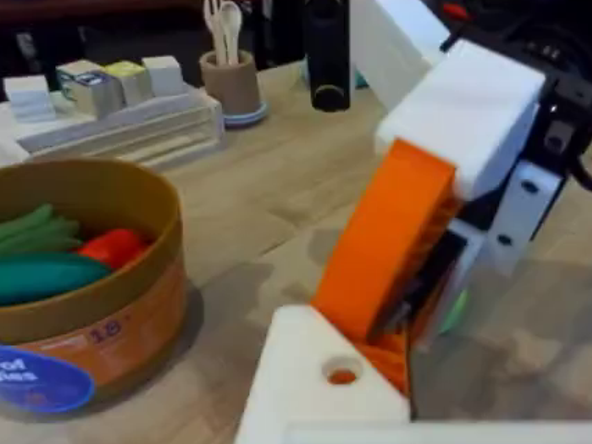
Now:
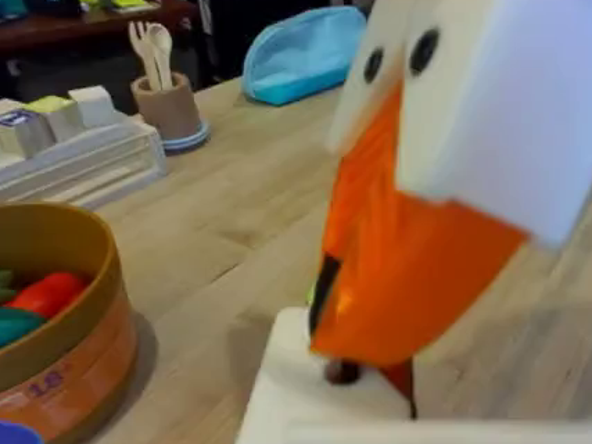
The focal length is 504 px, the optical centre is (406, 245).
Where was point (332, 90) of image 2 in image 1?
hidden
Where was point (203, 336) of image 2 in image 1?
[247, 306]
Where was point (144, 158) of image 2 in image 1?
[206, 130]
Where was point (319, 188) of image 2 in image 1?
[369, 176]
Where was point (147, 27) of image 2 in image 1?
[221, 3]
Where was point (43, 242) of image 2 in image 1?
[111, 198]
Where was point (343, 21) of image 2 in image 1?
hidden
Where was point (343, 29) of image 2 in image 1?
hidden
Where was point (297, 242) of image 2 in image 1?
[344, 226]
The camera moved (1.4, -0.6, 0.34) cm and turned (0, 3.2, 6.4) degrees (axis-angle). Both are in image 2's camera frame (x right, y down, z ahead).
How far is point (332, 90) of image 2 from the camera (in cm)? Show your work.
Match in image 1: hidden, so can't triangulate
Depth by eye ≈ 73.3 cm
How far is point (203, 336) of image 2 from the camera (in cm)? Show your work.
Match in image 1: (247, 306)
Lens distortion: small
With the camera's turn undone = (247, 306) rotated by (0, -3.2, -6.4) degrees = (224, 326)
Parallax in x = 224 − 203 = 21 px
Pixels from centre = 224 − 406 = -182 px
Depth = (focal length × move right − pixels from centre × move ahead) / parallax = (504 × 1.4 − (-182) × 0.34) / 21 = (705.6 − (-61.88)) / 21 = 767.48 / 21 = 36.5 cm
